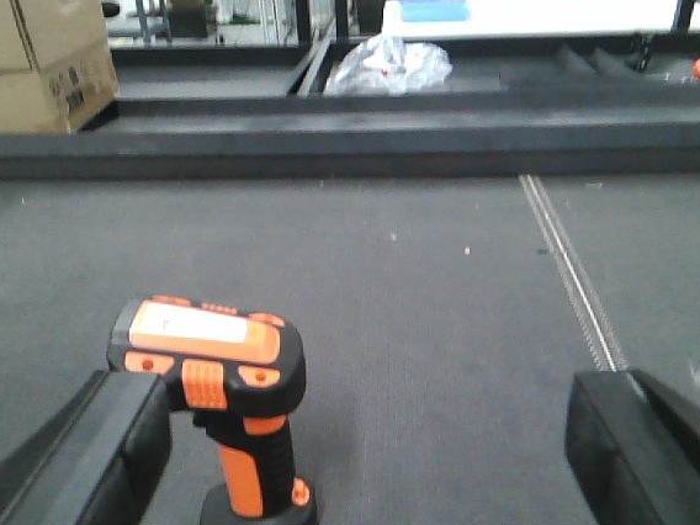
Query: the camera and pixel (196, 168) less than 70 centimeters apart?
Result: No.
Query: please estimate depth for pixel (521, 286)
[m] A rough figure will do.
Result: The camera is 0.66 meters from pixel (521, 286).
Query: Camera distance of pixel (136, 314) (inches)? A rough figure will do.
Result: Somewhere near 13 inches.
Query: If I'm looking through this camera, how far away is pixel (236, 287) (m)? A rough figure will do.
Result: The depth is 0.69 meters.
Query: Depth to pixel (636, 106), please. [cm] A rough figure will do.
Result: 108 centimeters or so.
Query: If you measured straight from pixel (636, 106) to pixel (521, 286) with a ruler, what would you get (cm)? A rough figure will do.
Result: 61 centimeters
